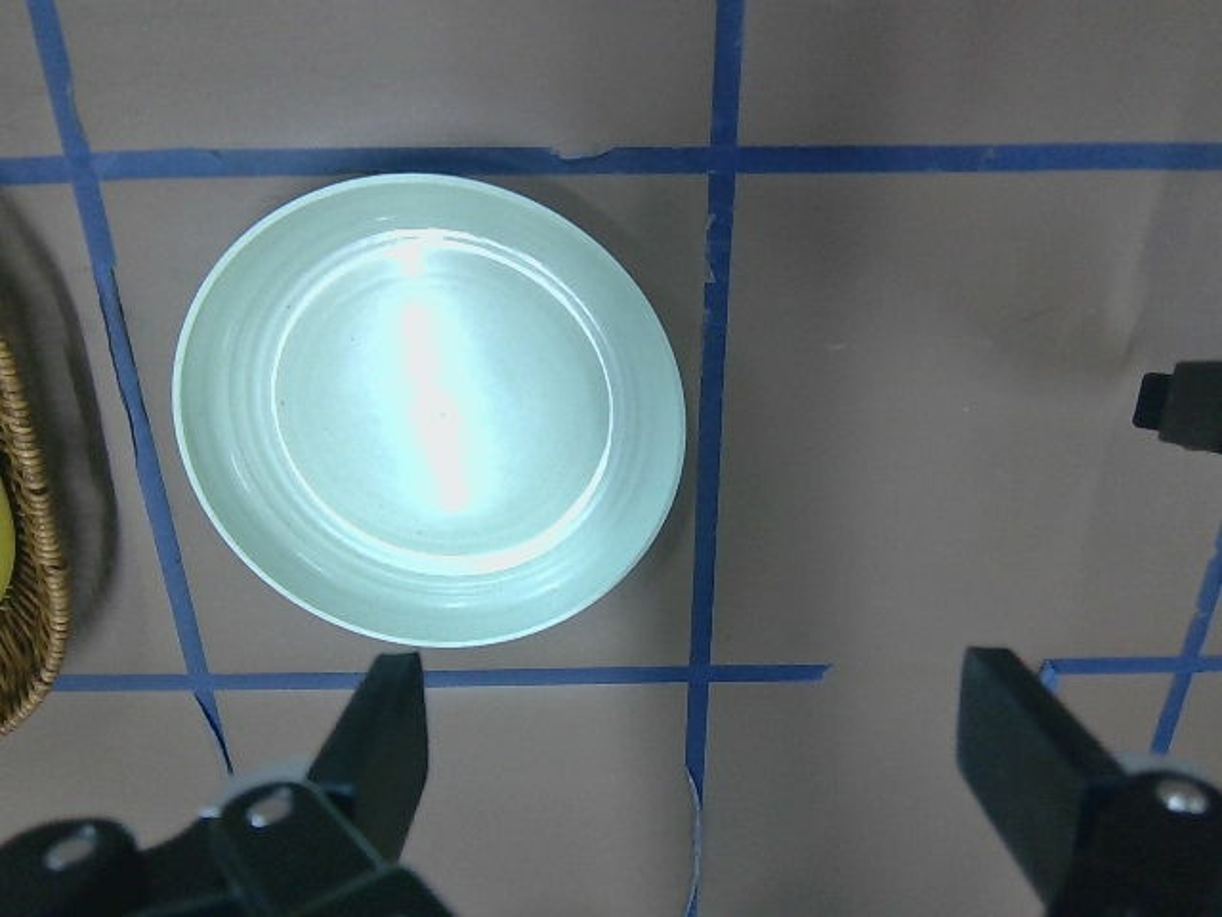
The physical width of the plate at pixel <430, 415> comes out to 7.7 in.
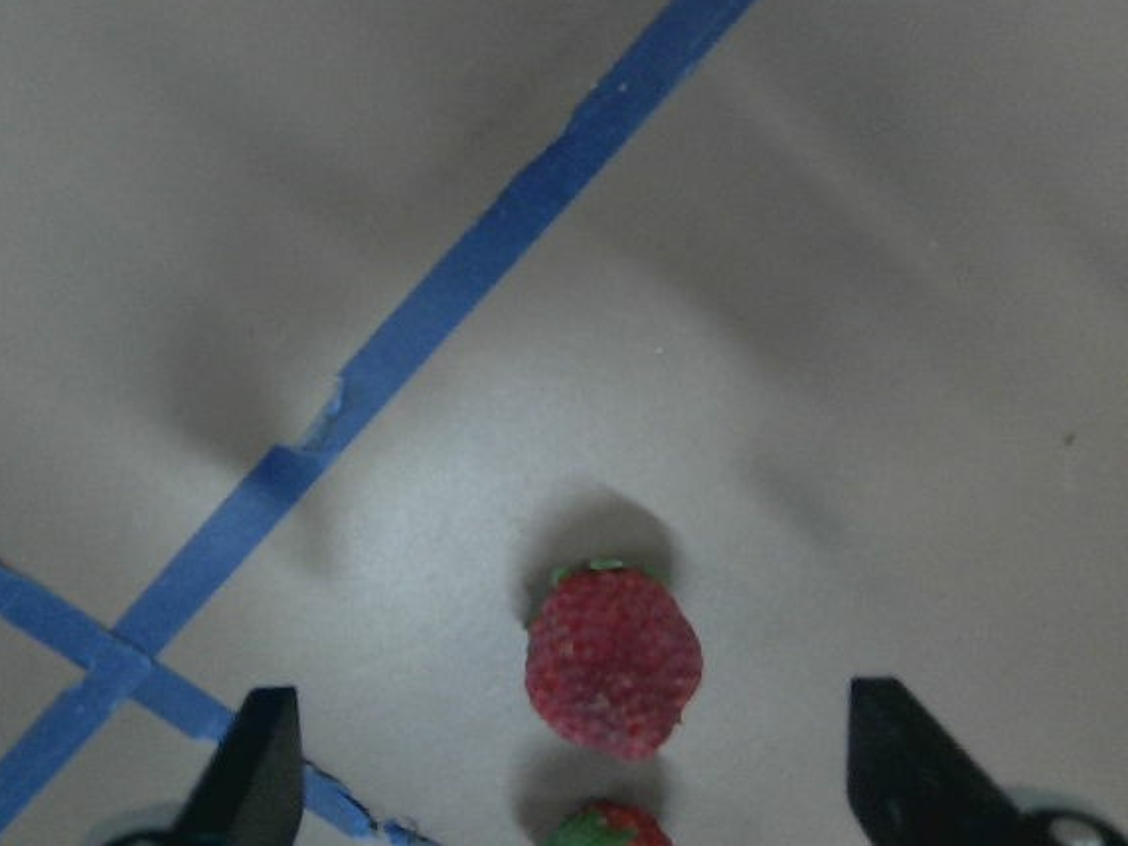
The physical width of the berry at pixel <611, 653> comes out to 1.1 in.
